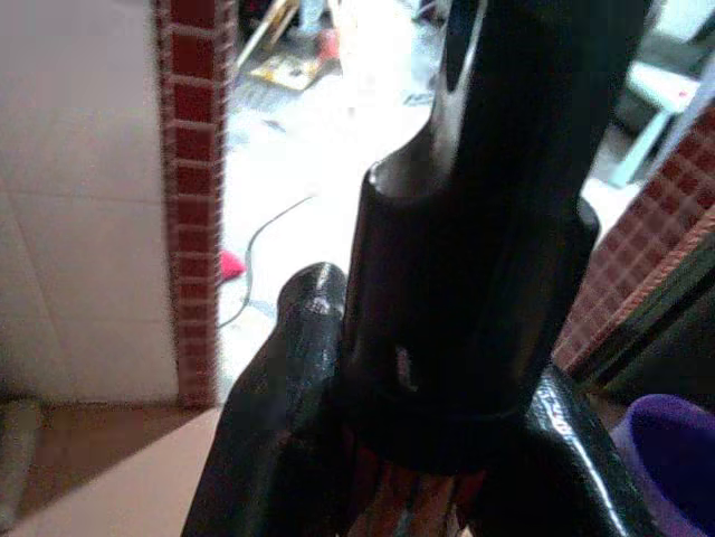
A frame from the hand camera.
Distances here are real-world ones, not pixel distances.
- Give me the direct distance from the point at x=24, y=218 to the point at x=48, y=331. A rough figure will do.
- About 23 centimetres
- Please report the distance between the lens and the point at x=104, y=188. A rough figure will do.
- About 56 centimetres
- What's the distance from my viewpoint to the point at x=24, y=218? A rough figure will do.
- About 57 centimetres
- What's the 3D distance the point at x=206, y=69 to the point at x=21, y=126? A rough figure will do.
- About 22 centimetres
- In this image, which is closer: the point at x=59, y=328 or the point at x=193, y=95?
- The point at x=193, y=95
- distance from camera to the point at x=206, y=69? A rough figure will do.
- About 48 centimetres
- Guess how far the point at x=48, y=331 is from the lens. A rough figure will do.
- About 72 centimetres
